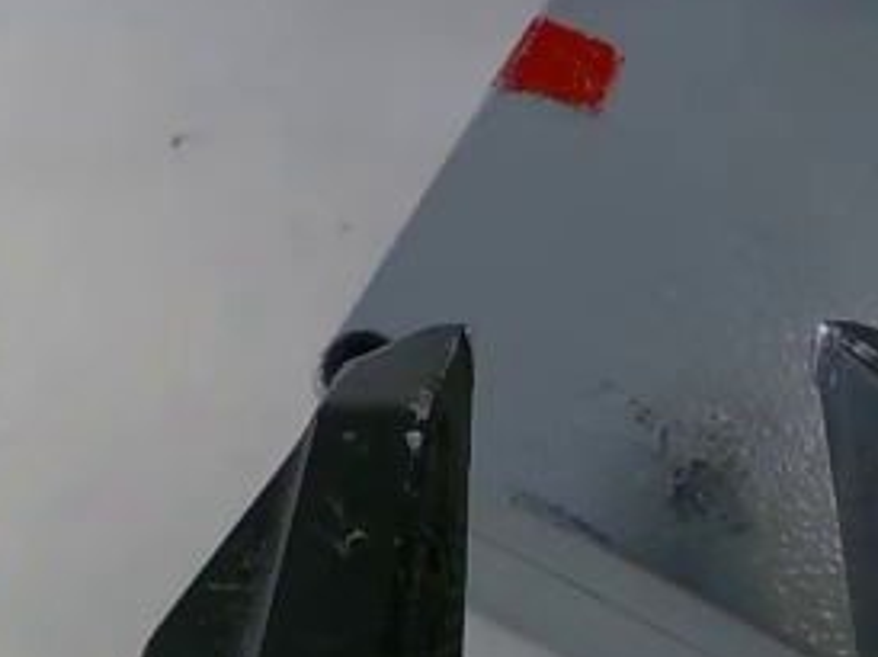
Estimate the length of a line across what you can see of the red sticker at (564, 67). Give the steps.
True size ≈ 1.1 cm
Endpoints: (514, 50), (614, 84)
Size in pixels = sqrt((614 - 514)^2 + (84 - 50)^2) = 106 px
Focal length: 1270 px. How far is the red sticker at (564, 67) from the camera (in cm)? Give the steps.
Depth = focal length * true size / size in pixels = 1270 * 1.1 / 106 = 13.2 cm
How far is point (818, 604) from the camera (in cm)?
10.8
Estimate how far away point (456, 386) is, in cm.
8.7
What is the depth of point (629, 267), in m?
0.123
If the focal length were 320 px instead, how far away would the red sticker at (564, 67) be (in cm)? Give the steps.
Depth = focal length * true size / size in pixels = 320 * 1.1 / 106 = 3.3 cm
